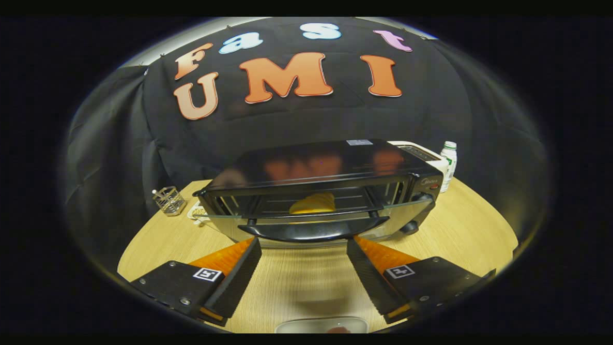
Length of the straight line joining pixel (346,175) and pixel (226,116) (cm)? Roughly is fine. Leave out the unit.
77
I'd like the distance from the camera to pixel (263,275). Report lengths in cm. Roughly is fine. Leave out the unit.
24
please estimate depth for pixel (363,302)
Report lengths in cm. Roughly is fine. Leave out the unit.
16
How far is pixel (398,248) from me, looking through this camera (cm)? Roughly is fine. Leave out the unit.
26
